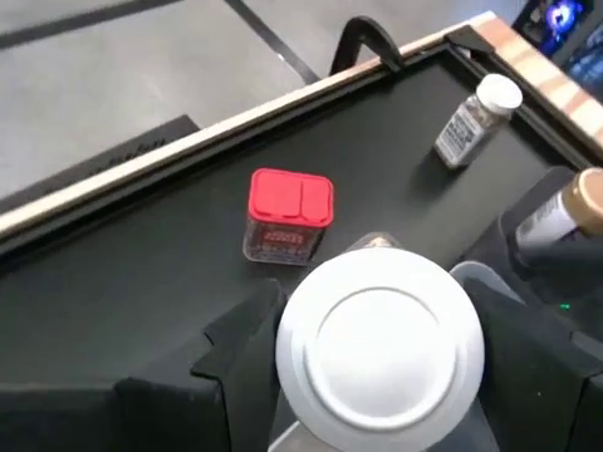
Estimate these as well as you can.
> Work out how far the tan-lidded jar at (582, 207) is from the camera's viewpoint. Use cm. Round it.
Around 34 cm
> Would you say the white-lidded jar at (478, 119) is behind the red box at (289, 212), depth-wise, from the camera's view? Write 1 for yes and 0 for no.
1
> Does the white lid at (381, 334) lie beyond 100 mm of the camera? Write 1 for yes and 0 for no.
0
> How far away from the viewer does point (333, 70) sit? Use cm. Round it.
Around 59 cm
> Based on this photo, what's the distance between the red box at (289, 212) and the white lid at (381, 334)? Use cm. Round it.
Around 24 cm
